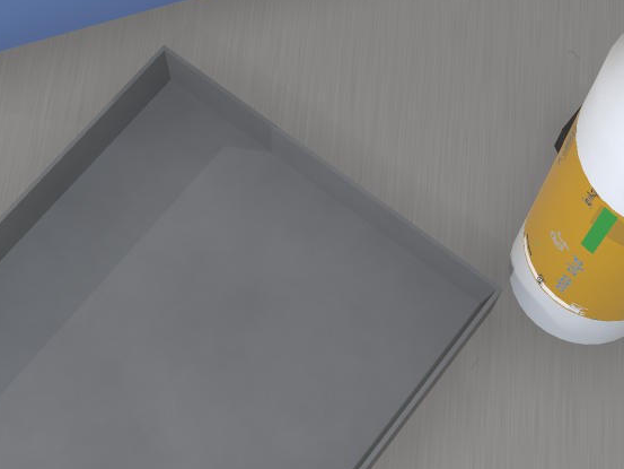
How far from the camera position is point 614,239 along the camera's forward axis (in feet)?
1.47

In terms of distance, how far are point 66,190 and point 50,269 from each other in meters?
0.04

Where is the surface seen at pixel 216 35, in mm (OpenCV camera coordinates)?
(-52, -108, 627)

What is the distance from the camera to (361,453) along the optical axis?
1.781 feet

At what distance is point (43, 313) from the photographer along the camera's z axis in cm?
56.6

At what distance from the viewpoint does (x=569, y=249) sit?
1.583ft

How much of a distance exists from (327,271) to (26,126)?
0.18 meters

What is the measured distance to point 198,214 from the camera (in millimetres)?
586

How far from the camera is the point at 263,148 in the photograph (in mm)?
599

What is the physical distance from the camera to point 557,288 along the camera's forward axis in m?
0.52

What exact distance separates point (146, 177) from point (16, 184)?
6.7cm

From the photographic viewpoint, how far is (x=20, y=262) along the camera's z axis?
1.888 feet

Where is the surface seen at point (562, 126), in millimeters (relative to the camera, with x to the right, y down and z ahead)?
(133, -58, 609)

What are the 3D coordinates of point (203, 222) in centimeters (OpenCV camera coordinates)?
(-5.5, -0.6, 58.4)

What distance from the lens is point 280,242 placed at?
0.58m
